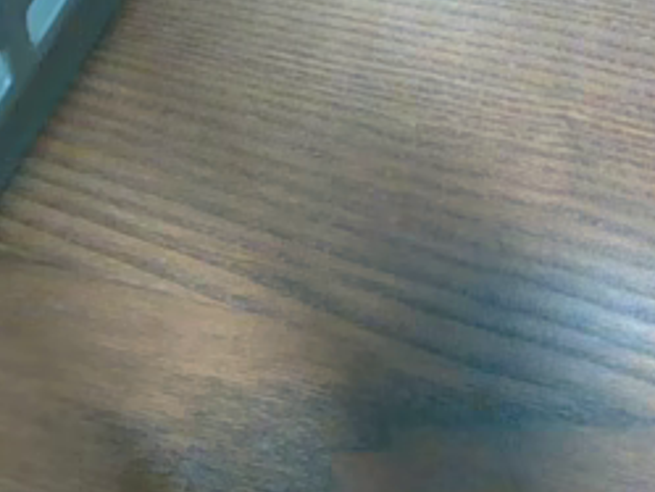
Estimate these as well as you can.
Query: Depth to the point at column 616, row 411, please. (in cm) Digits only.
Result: 20.4
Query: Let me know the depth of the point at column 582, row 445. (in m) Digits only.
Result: 0.199
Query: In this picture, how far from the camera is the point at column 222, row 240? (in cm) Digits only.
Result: 21.6
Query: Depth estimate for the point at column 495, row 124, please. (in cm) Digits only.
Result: 23.9
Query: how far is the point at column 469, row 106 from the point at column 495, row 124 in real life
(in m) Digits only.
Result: 0.009
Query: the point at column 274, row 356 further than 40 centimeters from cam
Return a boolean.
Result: False
